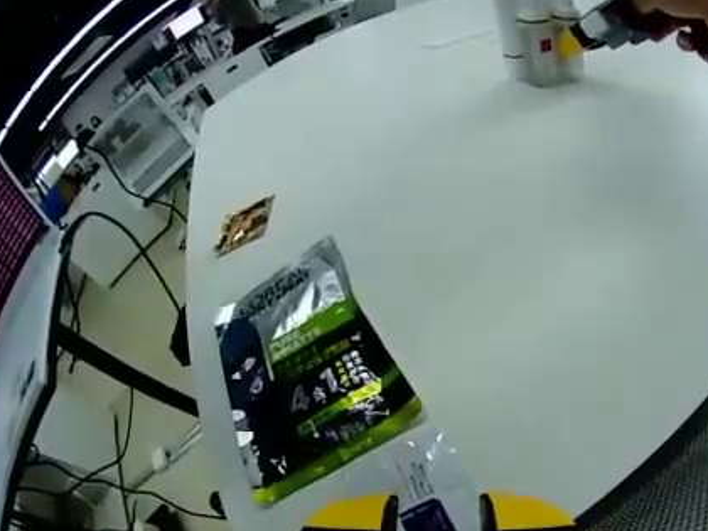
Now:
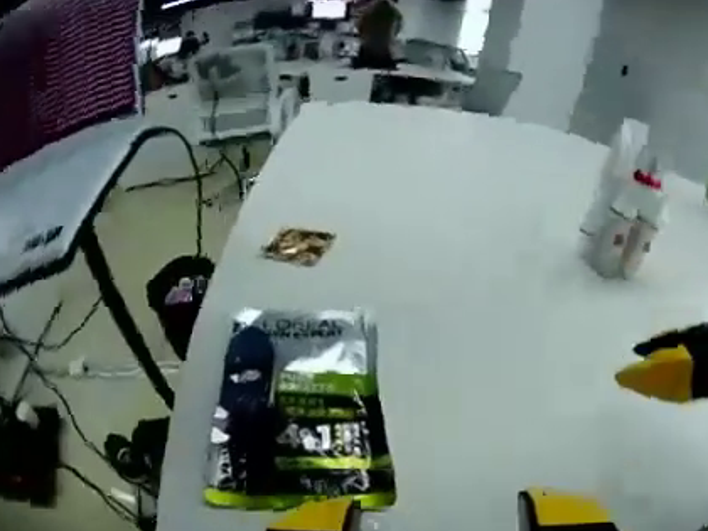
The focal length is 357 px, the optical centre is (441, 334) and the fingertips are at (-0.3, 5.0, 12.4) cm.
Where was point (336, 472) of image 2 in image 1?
[354, 410]
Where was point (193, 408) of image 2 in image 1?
[216, 426]
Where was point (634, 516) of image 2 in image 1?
out of view
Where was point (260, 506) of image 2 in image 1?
[304, 481]
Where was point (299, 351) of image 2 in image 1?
[277, 316]
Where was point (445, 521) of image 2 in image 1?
[485, 398]
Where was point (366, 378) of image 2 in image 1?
[346, 302]
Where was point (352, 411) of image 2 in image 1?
[346, 341]
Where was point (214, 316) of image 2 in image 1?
[200, 334]
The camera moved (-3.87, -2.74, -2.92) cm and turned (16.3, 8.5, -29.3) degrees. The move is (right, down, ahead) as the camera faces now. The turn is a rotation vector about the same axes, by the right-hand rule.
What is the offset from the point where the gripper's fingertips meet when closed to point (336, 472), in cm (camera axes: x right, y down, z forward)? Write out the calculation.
Match in image 1: (354, 410)
Lens distortion: significant, but it mostly cancels in the depth
Without the rotation = (354, 410) rotated by (-16.3, -8.5, 29.3) degrees = (228, 452)
Disparity in x = 228 - 336 = -108 px
Pixels from centre = 228 - 441 = -213 px
Depth = (focal length * move right - pixels from centre * move ahead) / disparity = (357 * (-3.87) - (-213) * (-2.92)) / (-108) = (-1381.59 - 621.96) / (-108) = -2003.55 / (-108) = 18.6 cm
Right of the camera ~ -5.9 cm
Down from the camera ~ 7.8 cm
From the fingertips = (right, down, depth) - fingertips = (-5.9, 7.8, 18.6) - (-0.3, 5.0, 12.4) = (-5.6, 2.8, 6.2) cm
Between the fingers? no
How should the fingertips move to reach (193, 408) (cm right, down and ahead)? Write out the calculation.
Match in image 1: (216, 426)
Lens distortion: significant, but it mostly cancels in the depth
Without the rotation = (216, 426) rotated by (-16.3, -8.5, 29.3) degrees = (65, 390)
Disparity in x = 65 - 193 = -128 px
Pixels from centre = 65 - 441 = -376 px
Depth = (focal length * move right - pixels from centre * move ahead) / disparity = (357 * (-3.87) - (-376) * (-2.92)) / (-128) = (-1381.59 - 1097.92) / (-128) = -2479.51 / (-128) = 19.4 cm
Right of the camera ~ -16.7 cm
Down from the camera ~ 5.0 cm
From the fingertips = (right, down, depth) - fingertips = (-16.7, 5.0, 19.4) - (-0.3, 5.0, 12.4) = (-16.4, 0.0, 7.0) cm
Between the fingers? no
